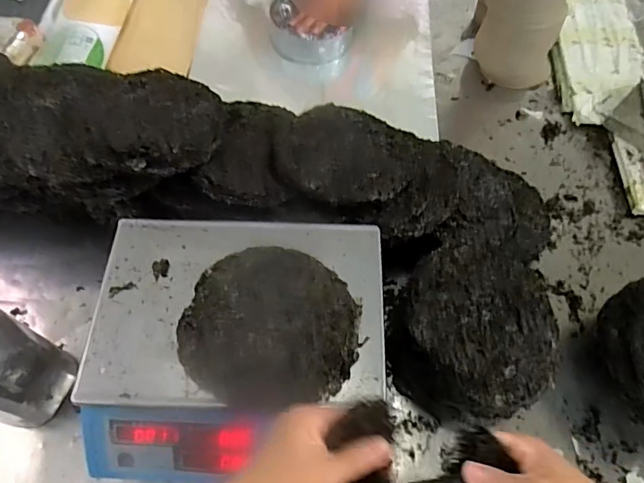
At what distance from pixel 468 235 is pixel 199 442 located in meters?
0.463

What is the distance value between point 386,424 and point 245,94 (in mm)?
851

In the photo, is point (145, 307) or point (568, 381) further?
point (568, 381)

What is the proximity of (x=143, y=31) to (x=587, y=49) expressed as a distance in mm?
999

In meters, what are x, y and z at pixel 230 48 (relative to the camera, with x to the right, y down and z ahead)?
(-0.205, -0.434, 1.088)

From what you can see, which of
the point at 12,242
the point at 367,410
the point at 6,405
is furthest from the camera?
the point at 12,242

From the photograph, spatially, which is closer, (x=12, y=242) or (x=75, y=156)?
(x=75, y=156)

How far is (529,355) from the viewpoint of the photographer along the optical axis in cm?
61.1

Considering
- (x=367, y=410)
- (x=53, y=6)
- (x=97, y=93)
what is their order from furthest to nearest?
(x=53, y=6), (x=97, y=93), (x=367, y=410)

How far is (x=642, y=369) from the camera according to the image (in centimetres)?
60.6

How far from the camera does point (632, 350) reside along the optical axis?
621 mm

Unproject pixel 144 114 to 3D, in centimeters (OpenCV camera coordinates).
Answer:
(-23.5, -16.9, 63.9)

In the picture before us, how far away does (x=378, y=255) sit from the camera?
1.997 ft

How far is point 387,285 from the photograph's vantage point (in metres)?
0.794

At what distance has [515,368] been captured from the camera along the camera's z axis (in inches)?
23.53

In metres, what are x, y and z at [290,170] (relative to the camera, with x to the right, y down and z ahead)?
(-0.043, -0.097, 0.652)

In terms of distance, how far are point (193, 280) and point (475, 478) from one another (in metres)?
0.375

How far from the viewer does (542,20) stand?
0.943 m

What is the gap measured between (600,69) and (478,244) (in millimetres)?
651

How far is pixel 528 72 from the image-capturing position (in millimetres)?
1017

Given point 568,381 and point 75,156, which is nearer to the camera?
point 75,156

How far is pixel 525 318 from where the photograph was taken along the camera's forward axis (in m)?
0.629

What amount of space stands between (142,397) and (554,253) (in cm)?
69.3
